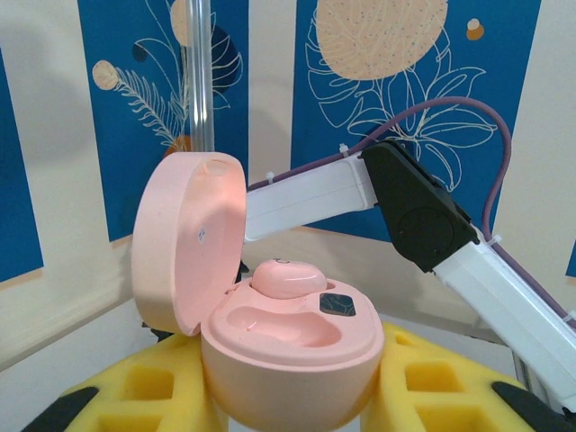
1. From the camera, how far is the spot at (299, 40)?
Somewhere near 72.6 centimeters.
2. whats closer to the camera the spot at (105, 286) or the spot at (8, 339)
Closer: the spot at (8, 339)
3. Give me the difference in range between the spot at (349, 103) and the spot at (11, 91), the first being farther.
Approximately 20.3 centimeters.
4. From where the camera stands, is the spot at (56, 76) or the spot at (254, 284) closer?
The spot at (254, 284), it seems.
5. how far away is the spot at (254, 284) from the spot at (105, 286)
I get 71.9 centimeters.
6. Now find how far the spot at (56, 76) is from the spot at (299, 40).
Best guess: 44.9 centimeters.
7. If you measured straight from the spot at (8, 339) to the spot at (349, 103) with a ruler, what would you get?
Around 72.0 centimeters.
